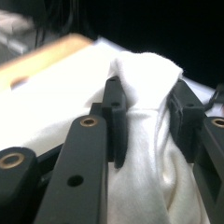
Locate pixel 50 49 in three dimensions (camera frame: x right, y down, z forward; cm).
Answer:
(-15.6, -16.2, 53.6)

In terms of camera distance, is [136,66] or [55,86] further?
[55,86]

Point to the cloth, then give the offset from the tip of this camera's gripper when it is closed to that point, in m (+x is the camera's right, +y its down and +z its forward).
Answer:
(148, 116), offset (0.002, 0.006, -0.017)

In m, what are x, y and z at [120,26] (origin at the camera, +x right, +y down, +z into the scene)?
(0.061, -0.567, 1.344)

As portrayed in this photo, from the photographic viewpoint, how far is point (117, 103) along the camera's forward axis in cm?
9.0

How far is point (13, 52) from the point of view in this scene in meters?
1.677

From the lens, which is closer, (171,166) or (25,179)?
(25,179)

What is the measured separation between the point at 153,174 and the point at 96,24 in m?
1.562

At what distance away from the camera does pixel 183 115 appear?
0.278ft

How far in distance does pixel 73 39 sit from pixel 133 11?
0.796 meters

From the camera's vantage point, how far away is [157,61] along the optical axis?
0.112 m

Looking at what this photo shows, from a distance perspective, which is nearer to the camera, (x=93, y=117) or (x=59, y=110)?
(x=93, y=117)

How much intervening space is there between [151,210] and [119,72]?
70 millimetres

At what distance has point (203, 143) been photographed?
7.6cm

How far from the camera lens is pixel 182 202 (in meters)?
0.082

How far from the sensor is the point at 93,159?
0.203 feet

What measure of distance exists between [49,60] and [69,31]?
118.5 cm

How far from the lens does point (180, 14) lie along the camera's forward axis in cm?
105.3
